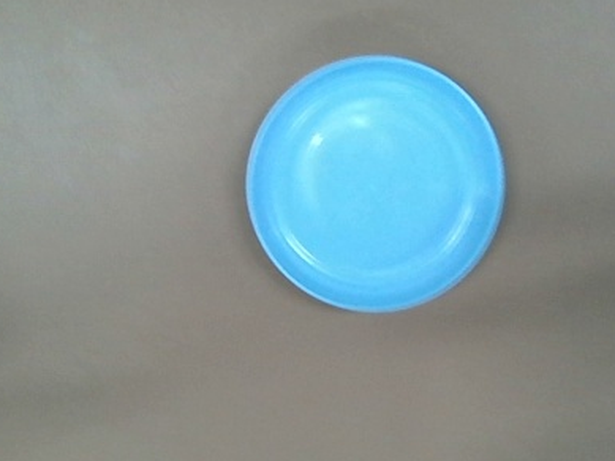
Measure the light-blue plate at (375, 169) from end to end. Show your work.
Real size ≈ 19.8 cm
Edge pixels: (247, 183), (503, 183)
Apparent size = 503 - 247 = 256 px
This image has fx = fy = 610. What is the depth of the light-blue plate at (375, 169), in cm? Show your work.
Depth = focal length × real size / apparent size = 610 × 19.8 / 256 = 47.2 cm
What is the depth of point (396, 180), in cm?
48.5
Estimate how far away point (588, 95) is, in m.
0.47
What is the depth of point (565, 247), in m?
0.49
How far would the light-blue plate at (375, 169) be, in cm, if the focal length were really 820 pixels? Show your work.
Depth = focal length × real size / apparent size = 820 × 19.8 / 256 = 63.4 cm
